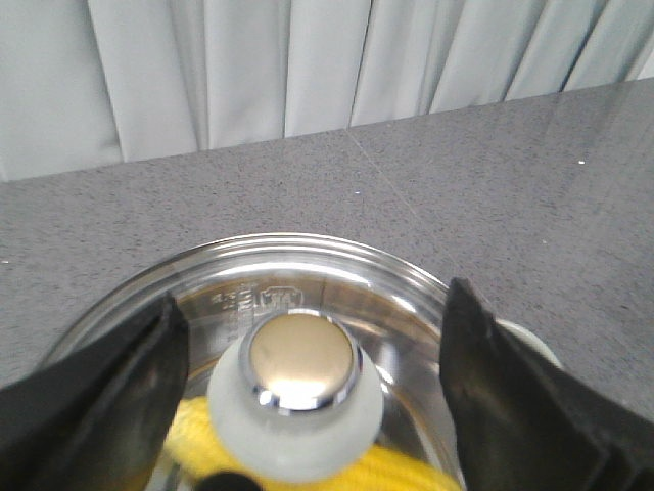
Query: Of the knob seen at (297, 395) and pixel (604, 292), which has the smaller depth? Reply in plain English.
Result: The knob seen at (297, 395) sits closer.
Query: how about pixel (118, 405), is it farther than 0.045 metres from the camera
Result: Yes
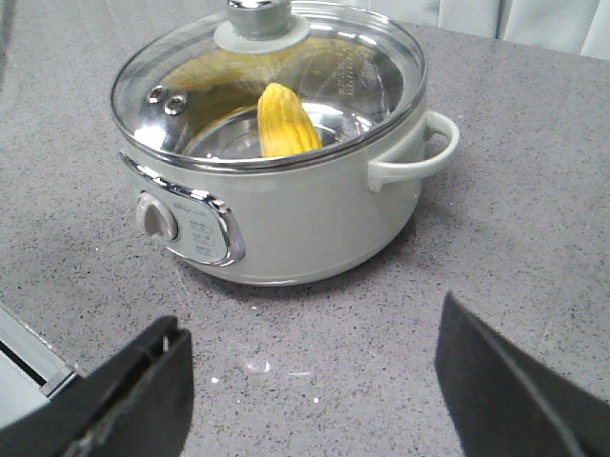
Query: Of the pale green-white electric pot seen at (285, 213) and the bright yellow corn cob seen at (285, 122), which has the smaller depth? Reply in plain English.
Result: The pale green-white electric pot sits closer.
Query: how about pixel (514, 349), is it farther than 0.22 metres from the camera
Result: No
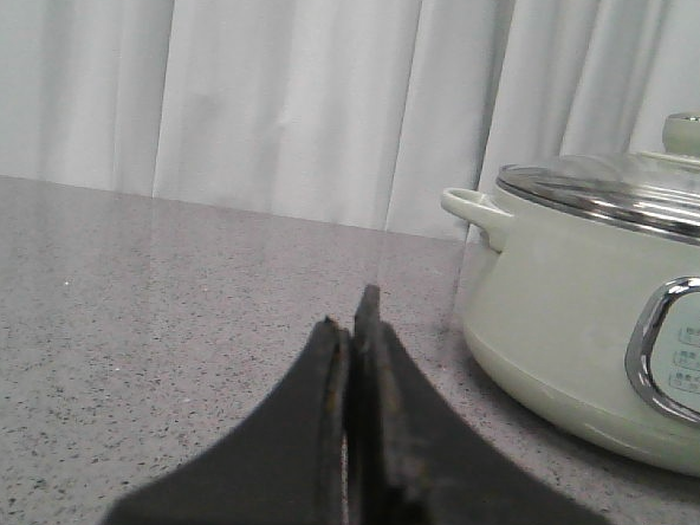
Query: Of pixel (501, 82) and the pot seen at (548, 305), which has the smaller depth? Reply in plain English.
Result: The pot seen at (548, 305) sits closer.
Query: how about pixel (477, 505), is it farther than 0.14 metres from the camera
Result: No
